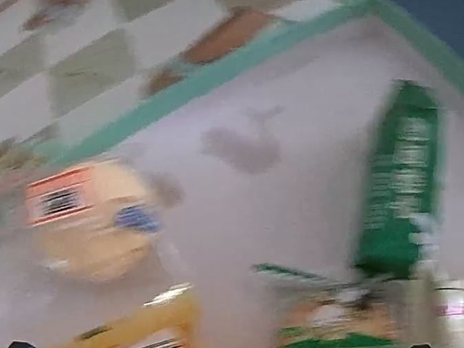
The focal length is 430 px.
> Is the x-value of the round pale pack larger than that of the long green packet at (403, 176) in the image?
No.
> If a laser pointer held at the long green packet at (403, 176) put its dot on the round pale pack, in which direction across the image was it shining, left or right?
Left.
